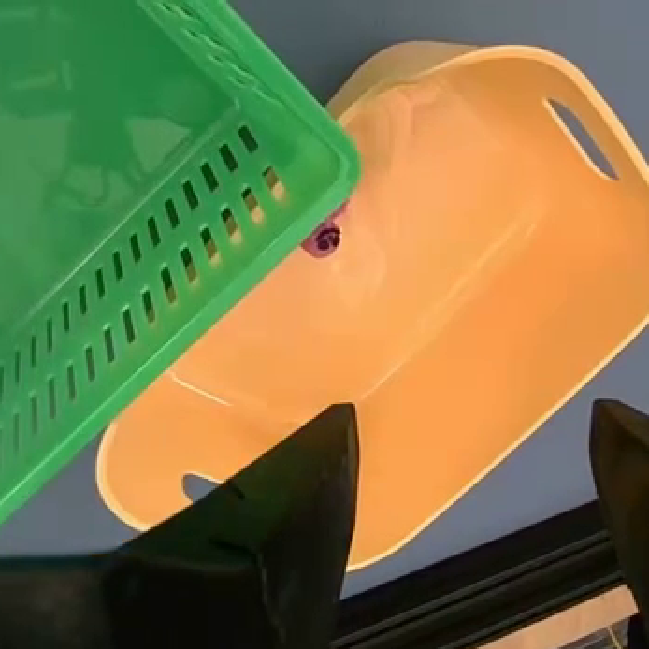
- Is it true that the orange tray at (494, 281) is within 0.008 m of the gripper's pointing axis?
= no
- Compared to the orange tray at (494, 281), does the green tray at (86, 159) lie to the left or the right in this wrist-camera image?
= left
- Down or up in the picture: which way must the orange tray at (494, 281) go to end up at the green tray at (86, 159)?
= up
